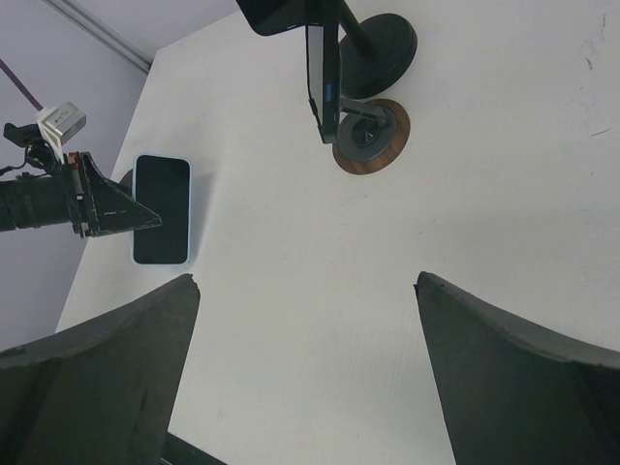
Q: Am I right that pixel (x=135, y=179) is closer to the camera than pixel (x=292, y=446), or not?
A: nope
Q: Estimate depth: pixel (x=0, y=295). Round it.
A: 28 in
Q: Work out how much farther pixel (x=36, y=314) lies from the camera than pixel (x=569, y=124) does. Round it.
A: 17 in
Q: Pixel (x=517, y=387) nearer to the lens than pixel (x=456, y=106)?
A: yep
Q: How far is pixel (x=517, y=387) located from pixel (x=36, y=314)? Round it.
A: 36 in
